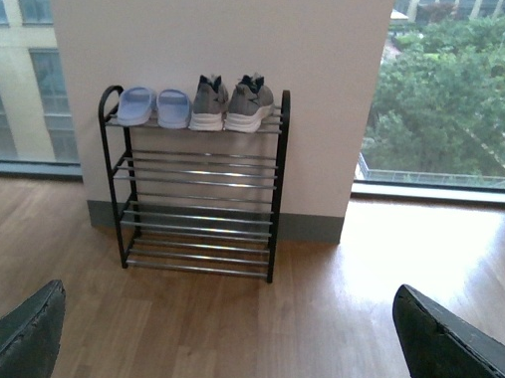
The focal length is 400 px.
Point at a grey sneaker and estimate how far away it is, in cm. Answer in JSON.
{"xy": [253, 100], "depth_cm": 99.6}
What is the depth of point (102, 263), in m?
1.30
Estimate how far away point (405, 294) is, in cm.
9.6
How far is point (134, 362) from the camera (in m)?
0.98
